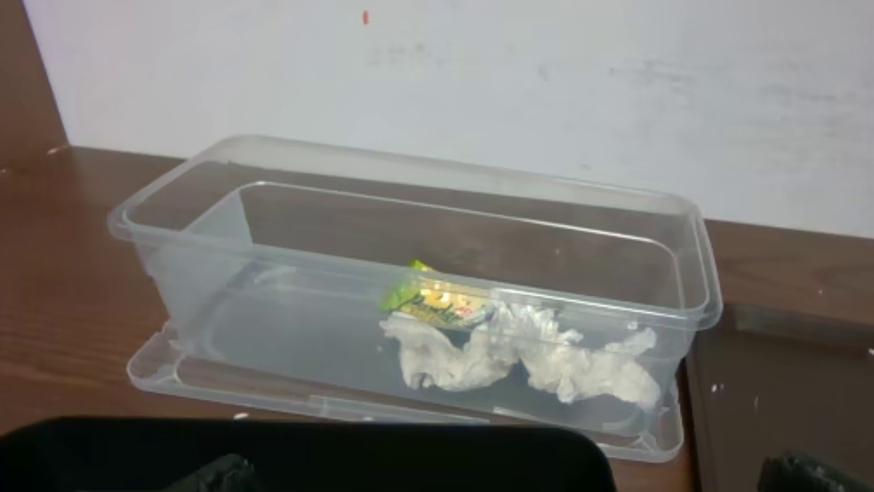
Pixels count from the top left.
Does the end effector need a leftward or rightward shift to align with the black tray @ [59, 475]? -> left
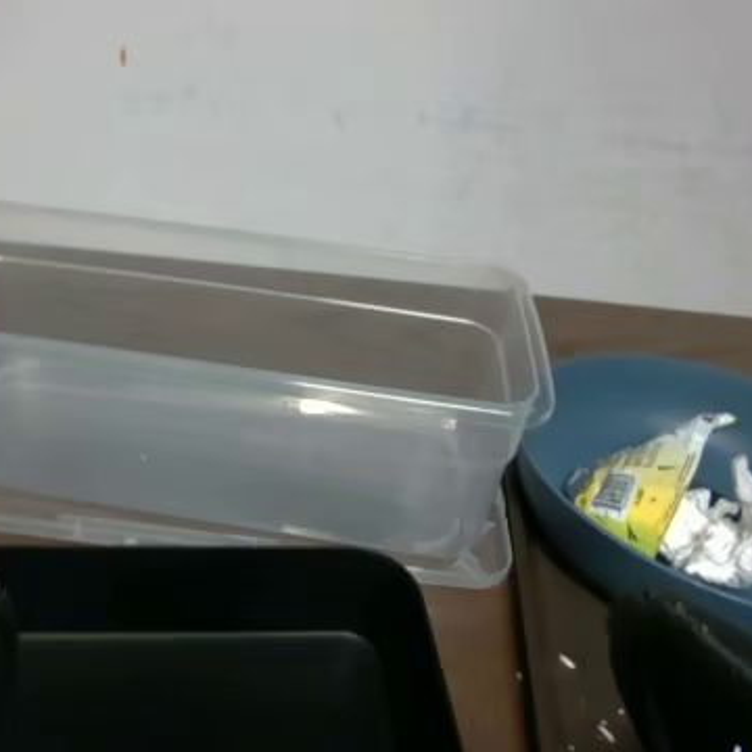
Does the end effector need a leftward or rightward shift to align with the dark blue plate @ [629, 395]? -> right
